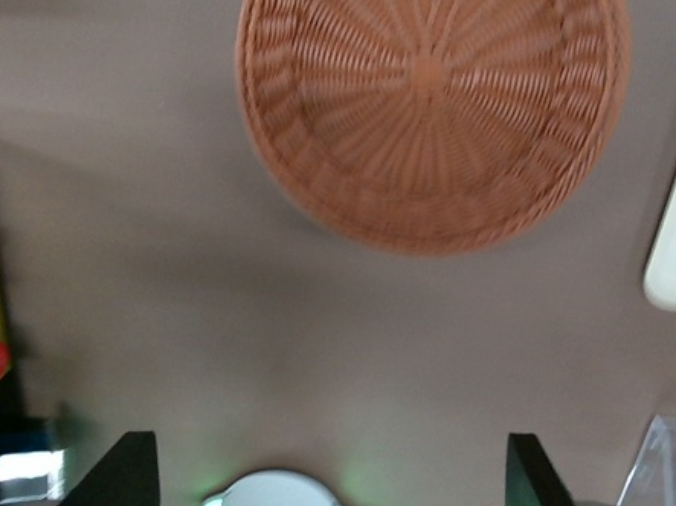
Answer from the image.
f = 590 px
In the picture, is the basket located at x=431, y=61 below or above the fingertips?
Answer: Above.
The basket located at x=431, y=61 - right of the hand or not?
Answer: Yes.
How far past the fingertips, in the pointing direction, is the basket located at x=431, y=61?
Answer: About 347 mm.
